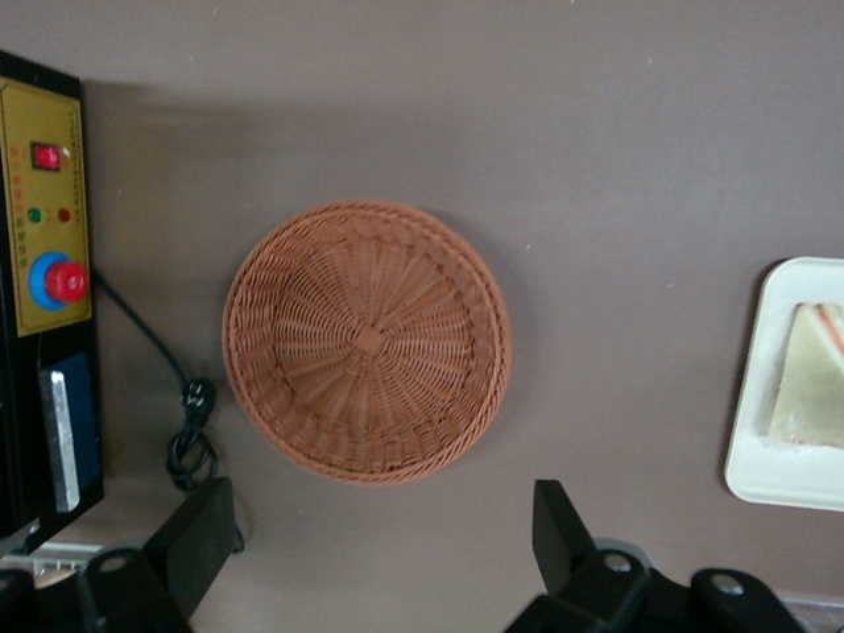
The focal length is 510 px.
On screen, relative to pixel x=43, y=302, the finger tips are lower.
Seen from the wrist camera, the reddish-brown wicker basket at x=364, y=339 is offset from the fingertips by 0.051 m left.
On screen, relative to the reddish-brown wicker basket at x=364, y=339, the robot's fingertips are lower.
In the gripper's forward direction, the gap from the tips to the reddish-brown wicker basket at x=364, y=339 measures 0.385 m.
